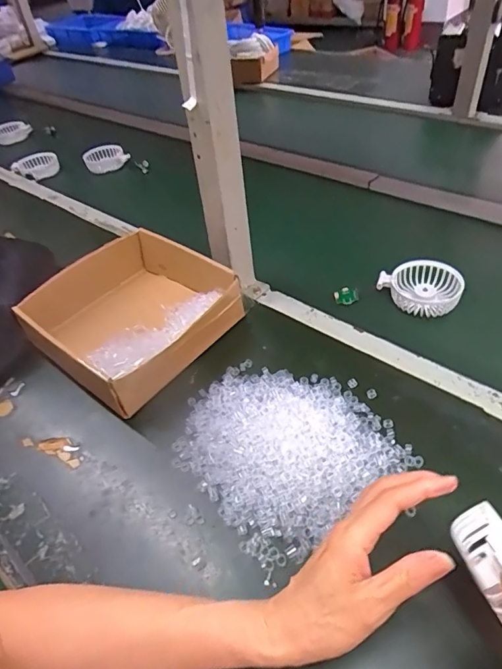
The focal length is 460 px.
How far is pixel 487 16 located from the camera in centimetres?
91.3

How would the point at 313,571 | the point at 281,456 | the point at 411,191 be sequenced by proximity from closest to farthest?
the point at 313,571, the point at 281,456, the point at 411,191

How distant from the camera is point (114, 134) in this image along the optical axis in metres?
1.210

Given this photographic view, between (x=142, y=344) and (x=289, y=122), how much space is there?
1.050 meters

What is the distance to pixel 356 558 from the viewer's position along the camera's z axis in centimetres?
29.3

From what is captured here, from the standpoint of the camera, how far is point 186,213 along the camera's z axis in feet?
4.967

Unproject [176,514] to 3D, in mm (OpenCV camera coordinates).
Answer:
(-68, 166, 422)

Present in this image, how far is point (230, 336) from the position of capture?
22.64 inches

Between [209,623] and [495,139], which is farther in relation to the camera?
[495,139]

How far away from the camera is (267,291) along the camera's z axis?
2.088ft

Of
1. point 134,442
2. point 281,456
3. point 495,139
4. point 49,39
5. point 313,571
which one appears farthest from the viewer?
point 49,39

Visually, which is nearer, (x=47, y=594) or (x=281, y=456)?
(x=47, y=594)

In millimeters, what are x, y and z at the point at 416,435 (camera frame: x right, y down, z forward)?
(159, 98, 442)

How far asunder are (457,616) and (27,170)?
44.50 inches

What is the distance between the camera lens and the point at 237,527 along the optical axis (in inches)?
15.81

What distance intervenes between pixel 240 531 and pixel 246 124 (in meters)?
1.223

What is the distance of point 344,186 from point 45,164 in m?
0.671

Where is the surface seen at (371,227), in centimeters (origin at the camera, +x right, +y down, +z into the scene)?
(20.0, -17.8, 76.3)

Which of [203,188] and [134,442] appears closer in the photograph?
[134,442]

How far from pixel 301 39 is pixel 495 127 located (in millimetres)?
1123

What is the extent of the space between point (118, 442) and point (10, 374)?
0.177 meters

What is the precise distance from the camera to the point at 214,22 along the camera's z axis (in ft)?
1.448

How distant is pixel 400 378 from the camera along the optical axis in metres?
0.498
